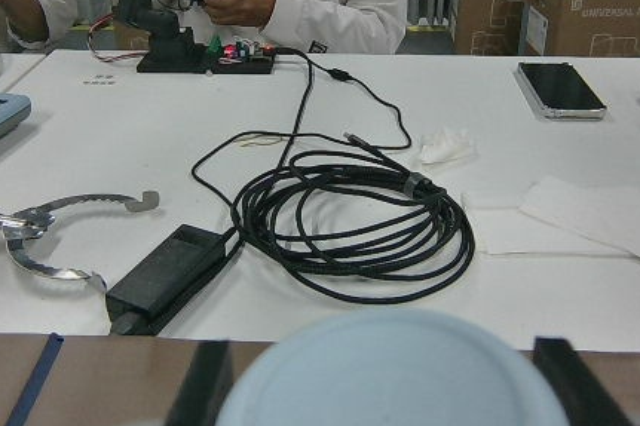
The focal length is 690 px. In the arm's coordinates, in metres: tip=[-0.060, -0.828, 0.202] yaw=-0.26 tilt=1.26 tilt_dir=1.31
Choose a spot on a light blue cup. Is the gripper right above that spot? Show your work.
Light blue cup: pixel (374, 392)
Spot straight below the gripper: (381, 375)
Offset right in the image ~ -0.003 m
Offset up in the image ~ -0.016 m
Image right, in the arm's axes = (cos(yaw), sin(yaw)) = (cos(-0.26), sin(-0.26)) = (0.966, -0.257)
Image up, in the arm's axes = (-sin(yaw), cos(yaw)) = (0.257, 0.966)
Move = offset right * image right + offset up * image up = -0.003 * (0.966, -0.257) + (-0.016) * (0.257, 0.966) = (-0.007, -0.015) m
New position = tip + move = (-0.060, -0.828) + (-0.007, -0.015) = (-0.067, -0.843) m
Length of the move = sqrt((-0.007)**2 + (-0.015)**2) = 0.017 m
Lined up (within 0.02 m)? 0.017 < 0.02, so yes
